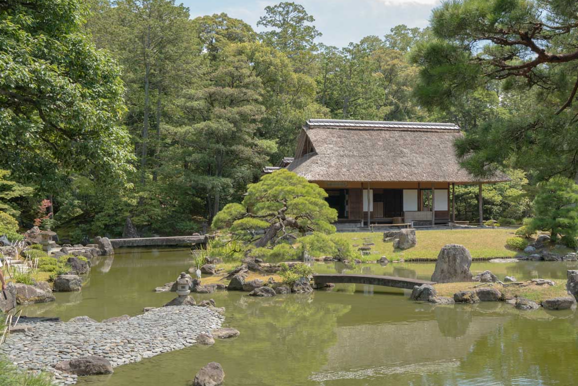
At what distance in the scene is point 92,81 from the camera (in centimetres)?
973

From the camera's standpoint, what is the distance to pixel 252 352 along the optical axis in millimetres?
8129

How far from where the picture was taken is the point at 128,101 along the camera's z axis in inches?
1142

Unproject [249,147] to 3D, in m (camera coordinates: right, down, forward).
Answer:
(-1.76, -2.13, 26.74)

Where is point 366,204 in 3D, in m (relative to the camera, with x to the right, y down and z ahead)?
(3.39, 0.50, 24.28)

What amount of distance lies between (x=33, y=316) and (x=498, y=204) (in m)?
22.4

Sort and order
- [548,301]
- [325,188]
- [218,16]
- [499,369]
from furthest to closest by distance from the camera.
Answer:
[218,16] > [325,188] > [548,301] > [499,369]

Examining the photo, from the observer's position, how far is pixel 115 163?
9693 mm

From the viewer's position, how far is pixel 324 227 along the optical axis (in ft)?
45.0

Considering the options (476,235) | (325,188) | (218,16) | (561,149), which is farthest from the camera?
(218,16)

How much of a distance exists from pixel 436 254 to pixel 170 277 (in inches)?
341

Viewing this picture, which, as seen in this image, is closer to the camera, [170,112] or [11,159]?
[11,159]

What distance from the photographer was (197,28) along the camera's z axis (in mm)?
30597

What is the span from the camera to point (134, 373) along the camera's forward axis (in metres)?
7.23

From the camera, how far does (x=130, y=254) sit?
72.4ft

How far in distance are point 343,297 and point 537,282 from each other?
14.8ft

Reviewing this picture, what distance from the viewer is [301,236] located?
1385 cm

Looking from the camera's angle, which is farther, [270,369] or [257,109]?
[257,109]

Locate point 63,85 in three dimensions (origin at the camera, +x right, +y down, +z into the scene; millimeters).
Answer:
(-3177, -1529, 8515)

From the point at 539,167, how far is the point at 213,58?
29.7m

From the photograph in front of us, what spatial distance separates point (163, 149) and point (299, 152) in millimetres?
6676

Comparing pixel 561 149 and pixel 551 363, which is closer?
pixel 561 149

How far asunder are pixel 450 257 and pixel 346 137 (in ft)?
42.3
